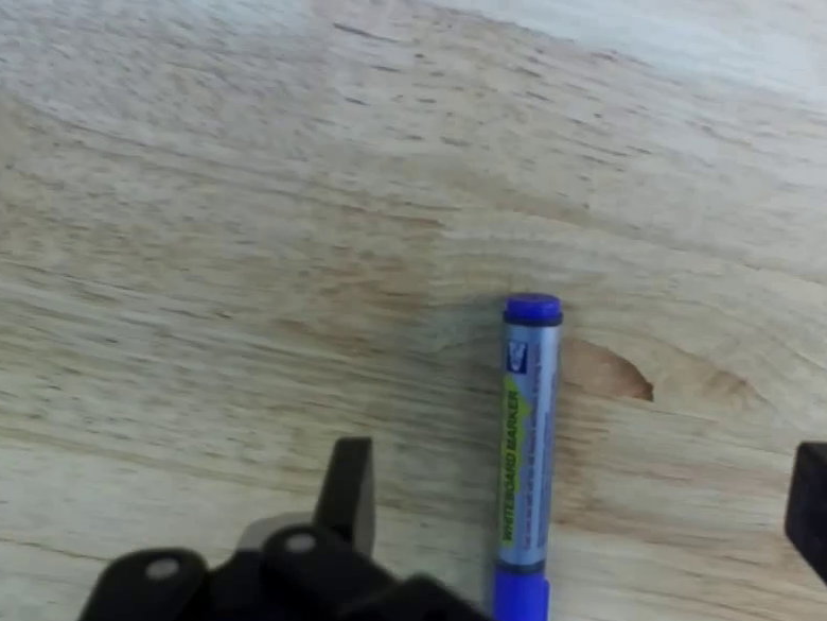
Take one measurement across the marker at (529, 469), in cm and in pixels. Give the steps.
Physical span ≈ 1.7 cm
Edges: (500, 468), (553, 470)
Span in pixels = √((553 − 500)² + (470 − 468)²) = 53 px
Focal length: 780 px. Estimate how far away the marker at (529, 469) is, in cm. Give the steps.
Depth = focal length × physical span ÷ span in pixels = 780 × 1.7 ÷ 53 = 25.0 cm
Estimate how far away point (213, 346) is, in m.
0.253
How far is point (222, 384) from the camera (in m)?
0.257
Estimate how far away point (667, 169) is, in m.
0.242
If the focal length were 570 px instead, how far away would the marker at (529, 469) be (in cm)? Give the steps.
Depth = focal length × physical span ÷ span in pixels = 570 × 1.7 ÷ 53 = 18.3 cm
